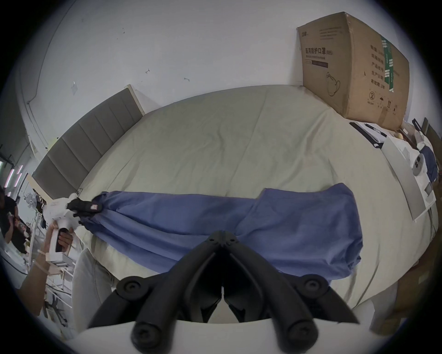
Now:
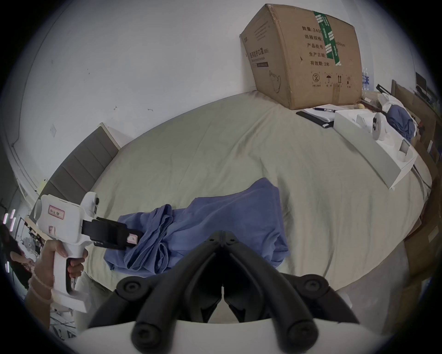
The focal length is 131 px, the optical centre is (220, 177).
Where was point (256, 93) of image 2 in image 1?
[304, 89]
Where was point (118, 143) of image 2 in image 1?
[143, 108]
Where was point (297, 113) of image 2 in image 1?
[350, 123]
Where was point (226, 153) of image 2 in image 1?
[291, 144]
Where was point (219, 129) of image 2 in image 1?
[276, 116]
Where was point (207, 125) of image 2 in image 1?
[259, 107]
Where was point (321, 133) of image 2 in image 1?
[373, 151]
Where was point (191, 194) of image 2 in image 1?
[257, 182]
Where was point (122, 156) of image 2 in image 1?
[148, 122]
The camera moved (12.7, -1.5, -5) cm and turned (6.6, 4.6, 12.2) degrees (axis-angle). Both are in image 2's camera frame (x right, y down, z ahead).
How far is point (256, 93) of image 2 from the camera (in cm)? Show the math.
Same point in image 1: (304, 89)
Lens distortion: too large to triangulate
Depth ≈ 80.0 cm
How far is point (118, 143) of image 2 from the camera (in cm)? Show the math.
Same point in image 1: (143, 108)
Lens distortion: too large to triangulate
Depth ≈ 113.5 cm
